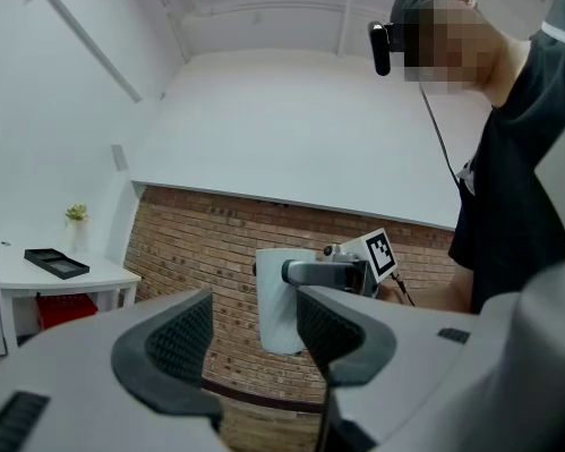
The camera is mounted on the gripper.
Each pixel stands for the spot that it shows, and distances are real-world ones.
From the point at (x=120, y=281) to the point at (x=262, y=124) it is 132.3 centimeters.
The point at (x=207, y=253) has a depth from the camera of 105.4 centimeters.
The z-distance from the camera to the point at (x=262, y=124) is 104.8 centimeters.
